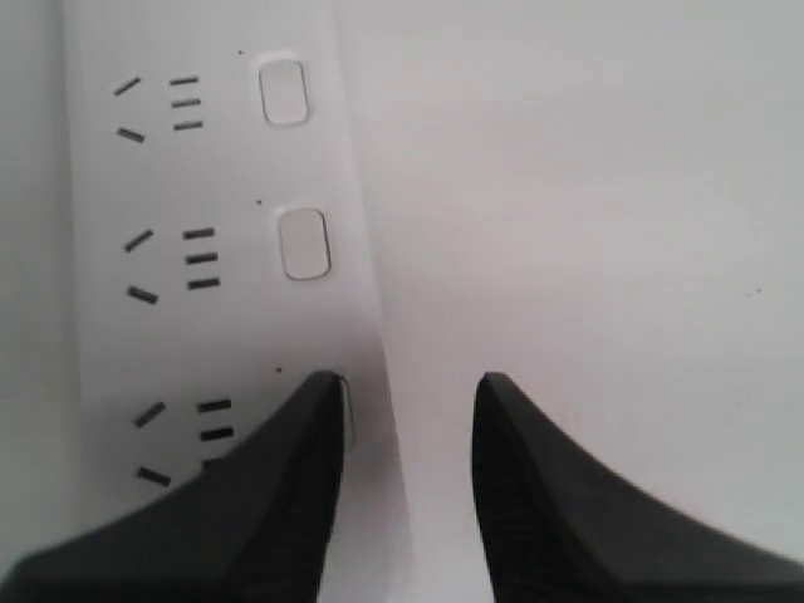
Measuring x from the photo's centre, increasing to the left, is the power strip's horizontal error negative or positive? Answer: Positive.
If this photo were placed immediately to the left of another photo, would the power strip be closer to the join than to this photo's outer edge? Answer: No.
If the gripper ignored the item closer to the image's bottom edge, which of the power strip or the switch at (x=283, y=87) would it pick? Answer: The switch.
